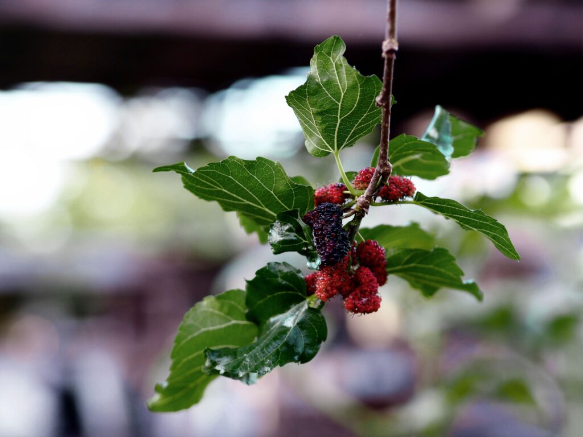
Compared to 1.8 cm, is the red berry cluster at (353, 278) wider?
yep
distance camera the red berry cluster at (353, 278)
~31.5 cm
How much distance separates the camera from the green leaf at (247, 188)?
~31.5 cm
